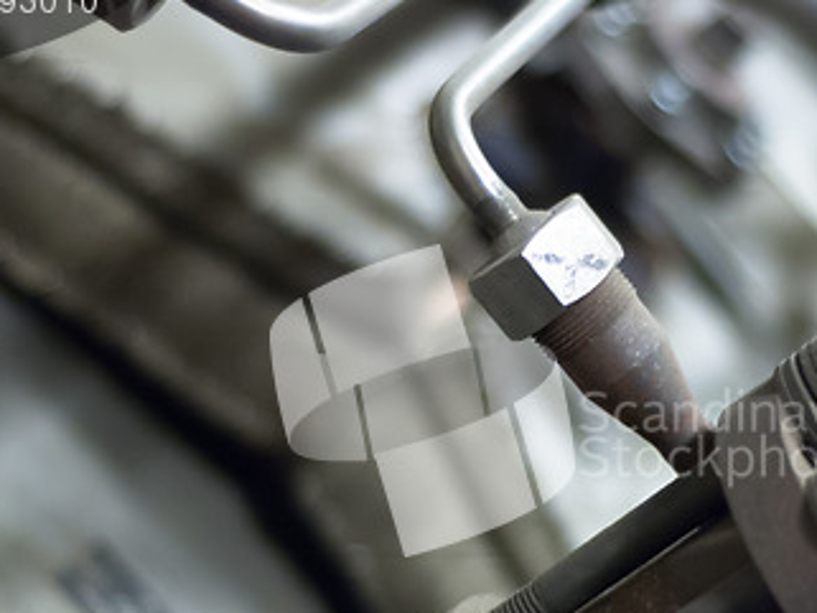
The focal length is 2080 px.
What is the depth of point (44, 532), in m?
0.57
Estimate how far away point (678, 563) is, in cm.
45.0
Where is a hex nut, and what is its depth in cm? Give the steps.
Position in the image: (548, 270)
Opposite edges: (492, 316), (601, 225)
Span in the image = √((601 − 492)² + (316 − 225)²) = 142 px
Actual span ≈ 3.1 cm
Distance from the camera = focal length × actual span / span in the image = 2080 × 3.1 / 142 = 45.4 cm
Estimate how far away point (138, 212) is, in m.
0.58
